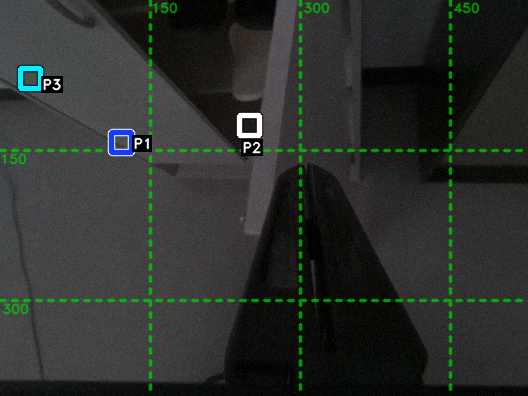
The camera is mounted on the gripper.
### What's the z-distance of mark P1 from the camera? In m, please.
Roughly 0.877 m

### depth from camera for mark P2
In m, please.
Roughly 0.913 m

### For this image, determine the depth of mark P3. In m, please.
Roughly 0.607 m

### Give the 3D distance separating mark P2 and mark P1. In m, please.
Roughly 0.309 m

